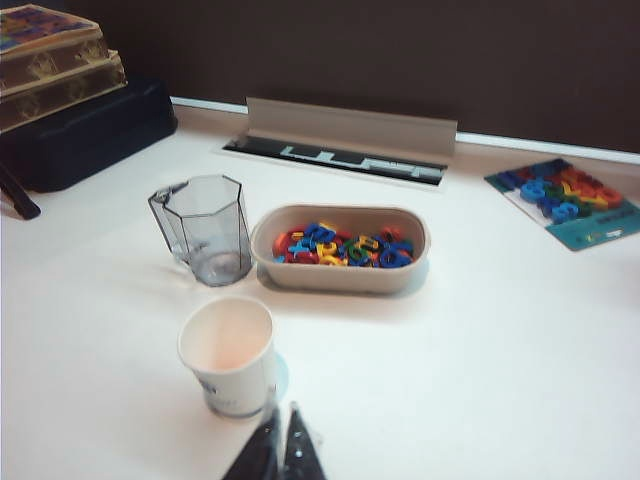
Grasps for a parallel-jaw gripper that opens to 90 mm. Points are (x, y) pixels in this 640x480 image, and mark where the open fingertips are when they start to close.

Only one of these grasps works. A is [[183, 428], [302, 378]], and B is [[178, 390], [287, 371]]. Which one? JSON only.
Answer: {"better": "B", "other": "slips"}

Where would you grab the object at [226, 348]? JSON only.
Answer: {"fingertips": [[175, 377], [288, 335]]}

